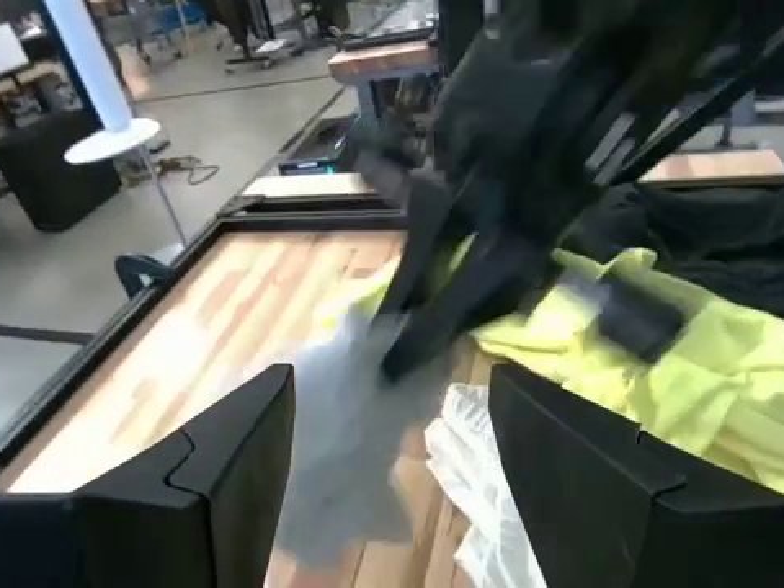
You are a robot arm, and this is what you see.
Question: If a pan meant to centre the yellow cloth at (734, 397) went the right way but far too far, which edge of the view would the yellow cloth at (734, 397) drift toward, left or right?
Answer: left

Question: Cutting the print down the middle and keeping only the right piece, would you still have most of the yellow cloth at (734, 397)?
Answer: yes

